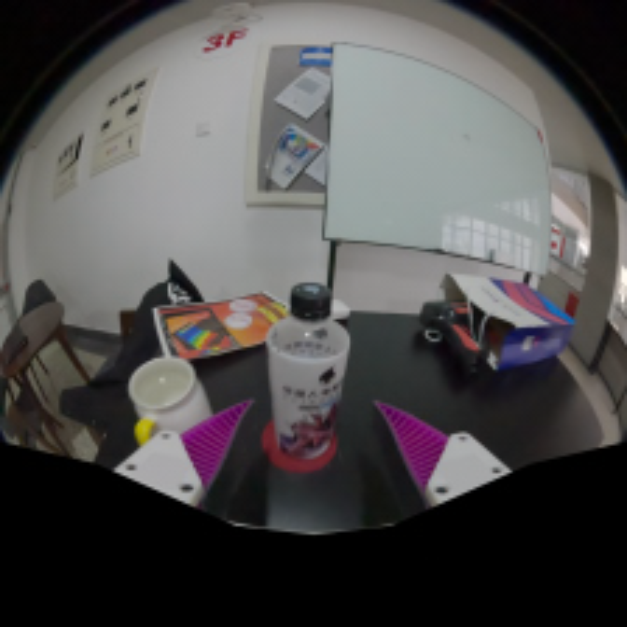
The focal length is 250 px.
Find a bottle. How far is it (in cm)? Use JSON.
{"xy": [309, 351], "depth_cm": 17.6}
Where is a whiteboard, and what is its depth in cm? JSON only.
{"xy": [421, 155], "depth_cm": 66.6}
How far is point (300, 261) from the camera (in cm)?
126.0
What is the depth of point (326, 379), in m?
0.180
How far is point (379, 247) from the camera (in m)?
1.202
